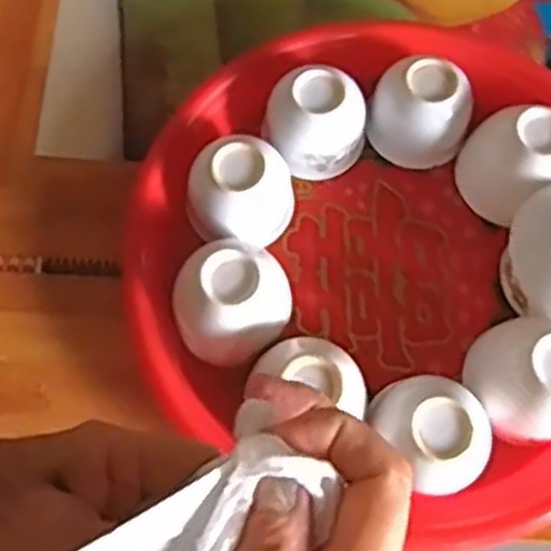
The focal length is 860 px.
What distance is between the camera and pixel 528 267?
1.312ft

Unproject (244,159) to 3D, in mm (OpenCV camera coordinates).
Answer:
(-15, -55, 405)

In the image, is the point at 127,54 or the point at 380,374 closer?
the point at 380,374

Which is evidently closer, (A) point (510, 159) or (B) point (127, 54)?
(A) point (510, 159)

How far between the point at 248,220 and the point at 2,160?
0.462 ft

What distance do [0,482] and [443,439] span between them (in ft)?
0.599

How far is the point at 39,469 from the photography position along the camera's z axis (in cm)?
28.3

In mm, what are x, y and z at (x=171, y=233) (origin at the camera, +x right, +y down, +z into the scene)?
(-50, -20, 414)

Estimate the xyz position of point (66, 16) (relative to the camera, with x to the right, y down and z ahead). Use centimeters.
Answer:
(-11.9, -14.6, 47.4)

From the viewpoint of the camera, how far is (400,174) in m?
0.454

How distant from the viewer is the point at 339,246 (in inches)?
17.27

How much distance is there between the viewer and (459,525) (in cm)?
38.0

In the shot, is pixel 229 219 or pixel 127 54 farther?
pixel 127 54

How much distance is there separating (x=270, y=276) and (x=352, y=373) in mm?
60

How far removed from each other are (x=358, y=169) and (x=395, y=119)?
36 mm

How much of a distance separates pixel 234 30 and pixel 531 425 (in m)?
0.258

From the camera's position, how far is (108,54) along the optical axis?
46.9 centimetres

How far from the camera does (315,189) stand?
45.1cm

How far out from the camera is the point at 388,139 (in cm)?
44.1

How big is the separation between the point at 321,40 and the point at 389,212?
0.317 feet

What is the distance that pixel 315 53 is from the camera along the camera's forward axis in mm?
444
